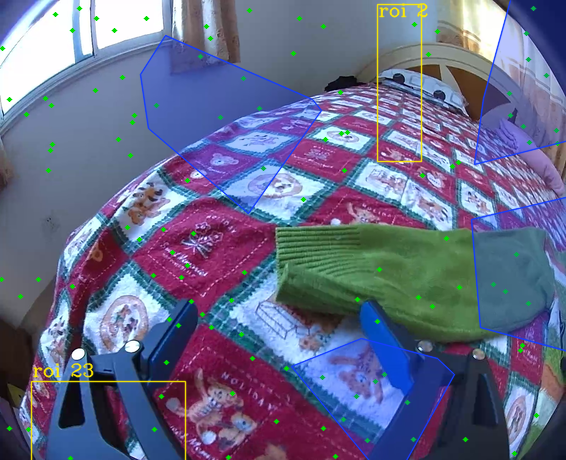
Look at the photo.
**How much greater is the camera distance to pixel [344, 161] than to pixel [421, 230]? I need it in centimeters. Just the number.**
8.7

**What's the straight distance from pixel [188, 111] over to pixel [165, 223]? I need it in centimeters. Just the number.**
103.9

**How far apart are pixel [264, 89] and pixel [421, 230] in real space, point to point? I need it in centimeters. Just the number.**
142.2

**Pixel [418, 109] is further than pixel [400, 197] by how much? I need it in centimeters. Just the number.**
38.0

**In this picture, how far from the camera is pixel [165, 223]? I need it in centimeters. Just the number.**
18.2

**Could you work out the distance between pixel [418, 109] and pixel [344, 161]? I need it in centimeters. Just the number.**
70.4

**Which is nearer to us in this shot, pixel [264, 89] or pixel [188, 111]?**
pixel [188, 111]

